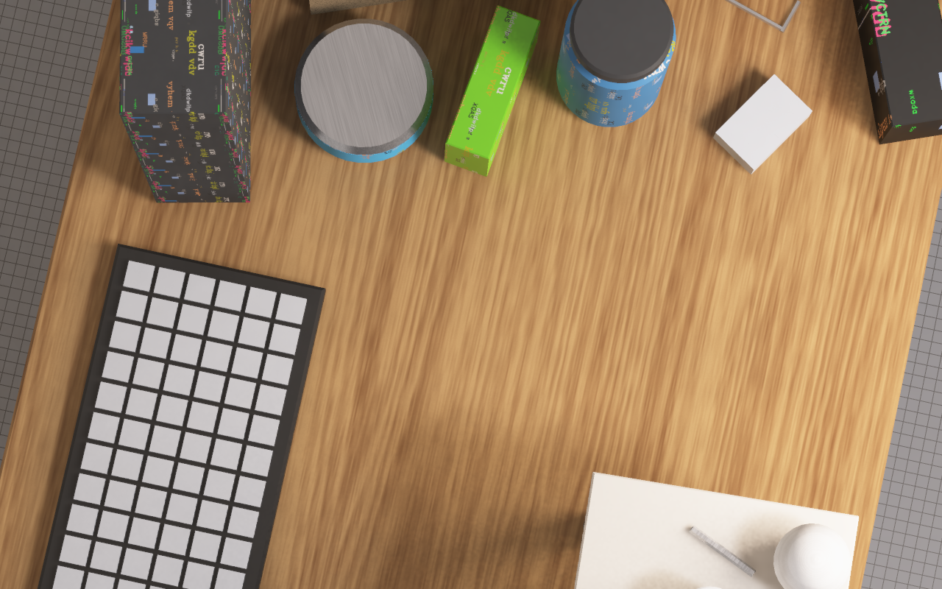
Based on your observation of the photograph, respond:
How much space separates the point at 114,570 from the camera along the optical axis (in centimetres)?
208.4

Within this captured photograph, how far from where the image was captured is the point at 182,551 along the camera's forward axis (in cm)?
208.6

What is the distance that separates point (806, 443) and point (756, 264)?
0.376 feet

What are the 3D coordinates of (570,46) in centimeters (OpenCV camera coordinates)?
(5.8, -14.5, 202.9)

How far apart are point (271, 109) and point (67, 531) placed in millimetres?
289

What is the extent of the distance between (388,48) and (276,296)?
0.546 ft

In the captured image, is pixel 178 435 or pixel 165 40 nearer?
pixel 165 40

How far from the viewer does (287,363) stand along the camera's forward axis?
6.902ft

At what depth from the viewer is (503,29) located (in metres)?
2.09

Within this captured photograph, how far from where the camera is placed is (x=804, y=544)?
191.3 centimetres

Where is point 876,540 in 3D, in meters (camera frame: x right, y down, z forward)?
(0.335, 0.203, 2.861)

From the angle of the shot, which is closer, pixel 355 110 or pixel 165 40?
pixel 165 40

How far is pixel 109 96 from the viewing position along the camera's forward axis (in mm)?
2143

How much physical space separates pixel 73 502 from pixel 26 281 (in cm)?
80.9

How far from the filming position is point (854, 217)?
2.14m

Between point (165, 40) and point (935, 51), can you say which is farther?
point (935, 51)

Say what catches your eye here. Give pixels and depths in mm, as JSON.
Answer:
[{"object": "jar", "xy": [614, 59], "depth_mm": 2011}, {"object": "ball", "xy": [812, 558], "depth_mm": 1910}]

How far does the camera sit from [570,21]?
2022mm
